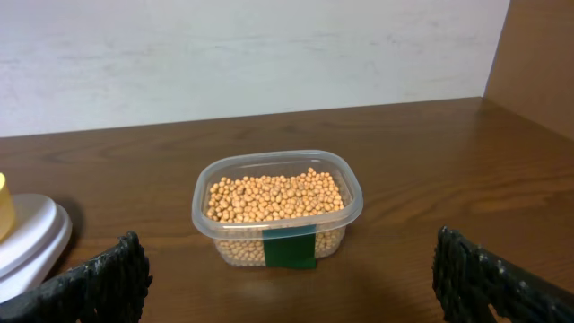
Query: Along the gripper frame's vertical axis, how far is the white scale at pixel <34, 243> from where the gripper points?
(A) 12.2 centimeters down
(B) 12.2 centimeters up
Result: (A)
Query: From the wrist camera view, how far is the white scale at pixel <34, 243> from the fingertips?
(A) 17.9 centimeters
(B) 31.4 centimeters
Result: (B)
